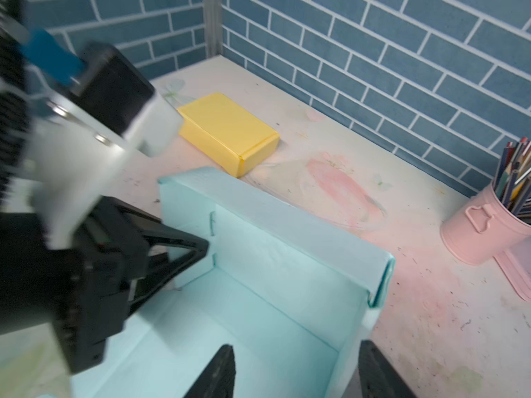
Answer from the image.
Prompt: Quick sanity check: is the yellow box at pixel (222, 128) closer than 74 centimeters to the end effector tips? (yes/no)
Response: yes

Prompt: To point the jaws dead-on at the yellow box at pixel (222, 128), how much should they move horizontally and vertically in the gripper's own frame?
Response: 12.1 centimeters left, 3.4 centimeters up

